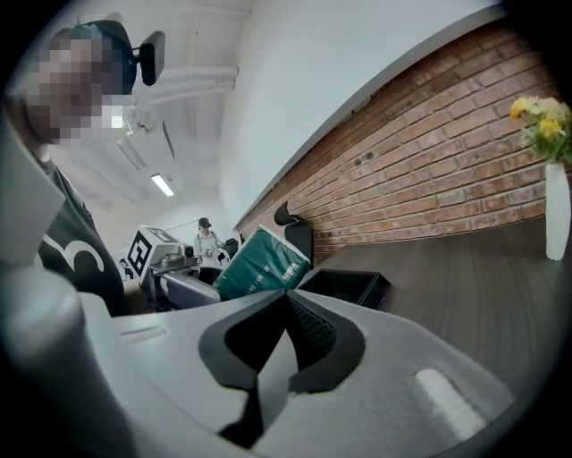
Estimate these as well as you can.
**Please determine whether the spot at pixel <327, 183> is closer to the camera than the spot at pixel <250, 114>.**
Yes.

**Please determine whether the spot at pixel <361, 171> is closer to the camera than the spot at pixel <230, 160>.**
Yes.

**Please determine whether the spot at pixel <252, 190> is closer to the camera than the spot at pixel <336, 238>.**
No.

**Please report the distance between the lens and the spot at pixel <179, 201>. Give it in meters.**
About 3.331m.

